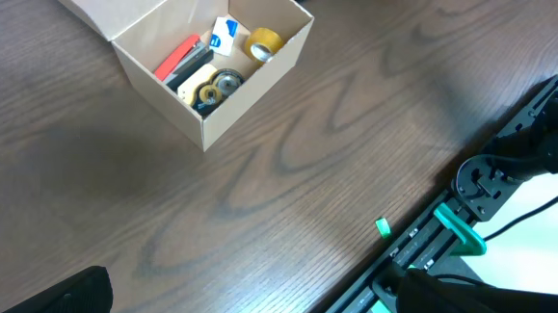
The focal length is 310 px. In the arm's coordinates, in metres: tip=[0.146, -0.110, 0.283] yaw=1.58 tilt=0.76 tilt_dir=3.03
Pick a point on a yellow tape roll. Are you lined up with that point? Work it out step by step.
Yellow tape roll: at (265, 42)
Where the gripper would land, going straight down: (220, 271)
Gap right in the picture ≈ 0.045 m
Gap up in the picture ≈ 0.288 m
Picture right, in the arm's axes = (cos(yaw), sin(yaw)) = (cos(1.58), sin(1.58)) = (-0.009, 1.000)
Picture up, in the arm's axes = (-sin(yaw), cos(yaw)) = (-1.000, -0.009)
Move = gap right × picture right + gap up × picture up = 0.045 × (-0.009, 1.000) + 0.288 × (-1.000, -0.009) = (-0.288, 0.042) m
New position = tip + move = (0.146, -0.110) + (-0.288, 0.042) = (-0.142, -0.068) m
Distance to move = √((-0.288)² + 0.042²) = 0.291 m
Lined up (within 0.02 m)? 0.291 ≥ 0.02, so no
